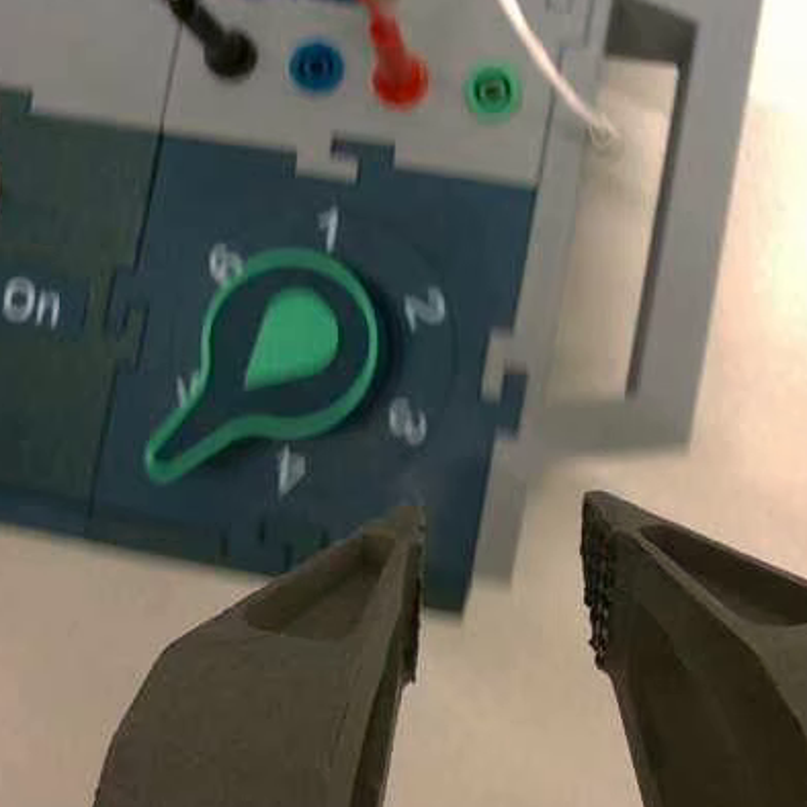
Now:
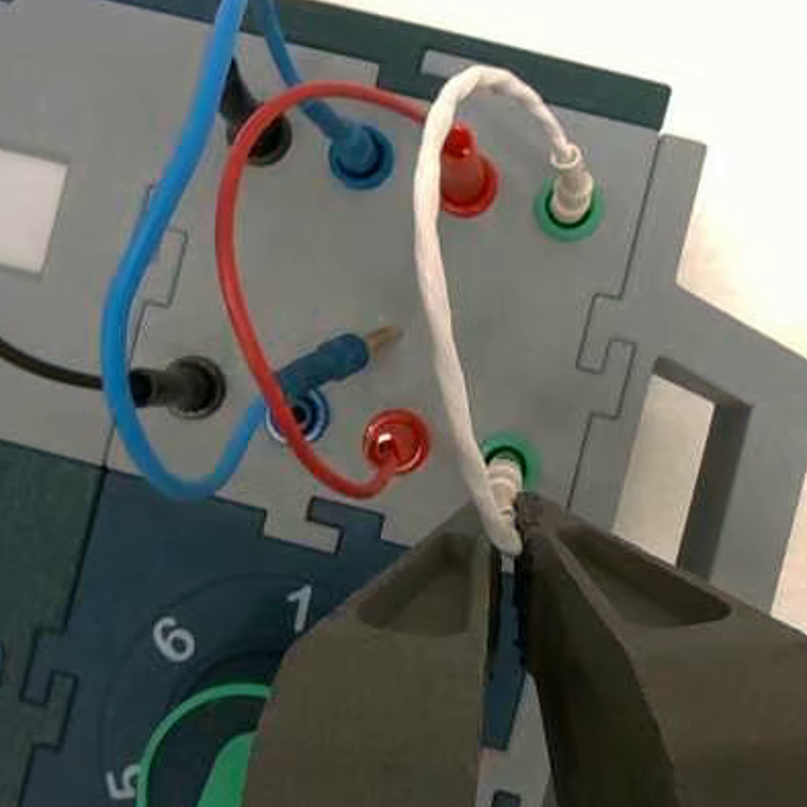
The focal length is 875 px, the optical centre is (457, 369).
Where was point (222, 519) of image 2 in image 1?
[260, 164]
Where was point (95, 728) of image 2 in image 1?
[165, 347]
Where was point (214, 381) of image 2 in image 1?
[246, 47]
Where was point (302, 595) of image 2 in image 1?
[330, 217]
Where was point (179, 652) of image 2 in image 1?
[230, 277]
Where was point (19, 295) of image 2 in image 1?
out of view
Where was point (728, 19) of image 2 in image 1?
out of view
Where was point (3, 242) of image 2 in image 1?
out of view
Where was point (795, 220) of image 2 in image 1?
out of view
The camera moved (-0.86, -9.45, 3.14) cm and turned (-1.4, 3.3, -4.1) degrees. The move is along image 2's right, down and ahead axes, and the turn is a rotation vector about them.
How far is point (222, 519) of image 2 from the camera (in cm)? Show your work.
Match in image 1: (260, 164)
Lens distortion: small
Corrected for the turn = (260, 164) rotated by (1.4, -3.3, 4.1) degrees = (221, 122)
Disparity in y = 122 - 519 = -397 px
Pixels from centre = 122 - 369 = -247 px
Depth = (focal length * move down - pixels from centre * move ahead) / disparity = (875 * (-9.45) - (-247) * 3.14) / (-397) = (-8268.75 - (-775.58)) / (-397) = -7493.17 / (-397) = 18.9 cm
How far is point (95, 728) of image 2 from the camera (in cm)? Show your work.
Match in image 1: (165, 347)
Lens distortion: small
Corrected for the turn = (165, 347) rotated by (1.4, -3.3, 4.1) degrees = (111, 302)
Disparity in y = 302 - 728 = -426 px
Pixels from centre = 302 - 369 = -67 px
Depth = (focal length * move down - pixels from centre * move ahead) / disparity = (875 * (-9.45) - (-67) * 3.14) / (-426) = (-8268.75 - (-210.38)) / (-426) = -8058.37 / (-426) = 18.9 cm
